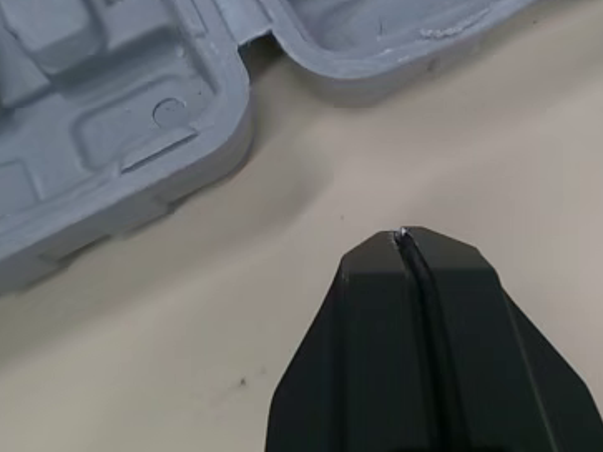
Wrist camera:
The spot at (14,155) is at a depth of 0.147 m.
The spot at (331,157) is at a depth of 0.143 m.
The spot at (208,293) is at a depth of 0.139 m.
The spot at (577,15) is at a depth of 0.149 m.
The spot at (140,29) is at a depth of 0.149 m.
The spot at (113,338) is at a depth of 0.139 m.
